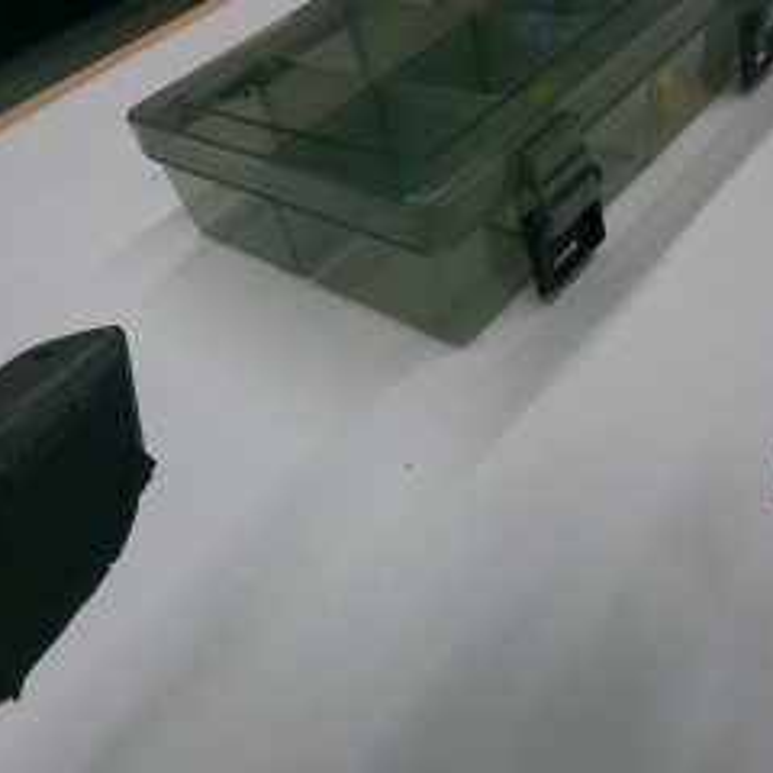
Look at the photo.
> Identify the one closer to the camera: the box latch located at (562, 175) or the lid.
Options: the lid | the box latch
the box latch
